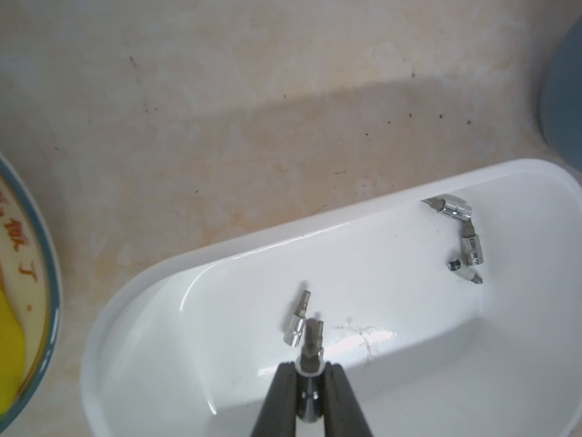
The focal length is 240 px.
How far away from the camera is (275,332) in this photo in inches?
6.34

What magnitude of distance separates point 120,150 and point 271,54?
3.88 inches

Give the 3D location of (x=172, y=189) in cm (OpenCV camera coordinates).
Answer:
(-6.8, -1.5, 14.5)

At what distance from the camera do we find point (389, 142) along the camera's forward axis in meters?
0.16

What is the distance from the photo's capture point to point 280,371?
84 mm

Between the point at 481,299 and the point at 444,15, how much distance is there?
0.19 metres

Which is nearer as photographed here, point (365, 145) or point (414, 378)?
point (365, 145)

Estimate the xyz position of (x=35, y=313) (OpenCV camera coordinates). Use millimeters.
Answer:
(-134, 47, 132)

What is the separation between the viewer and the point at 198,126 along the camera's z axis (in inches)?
5.64

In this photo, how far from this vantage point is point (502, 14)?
16.2cm

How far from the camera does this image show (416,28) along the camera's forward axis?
155mm

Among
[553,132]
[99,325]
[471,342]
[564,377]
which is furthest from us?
[471,342]

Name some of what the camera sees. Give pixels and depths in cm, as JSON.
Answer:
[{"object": "blue-rimmed bowl", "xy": [48, 280], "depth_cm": 12.5}]

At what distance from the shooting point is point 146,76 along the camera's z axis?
13.7cm

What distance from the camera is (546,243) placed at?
0.420ft

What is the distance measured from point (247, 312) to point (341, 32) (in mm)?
171

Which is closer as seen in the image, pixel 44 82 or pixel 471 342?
pixel 44 82

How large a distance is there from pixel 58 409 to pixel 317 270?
0.581 ft
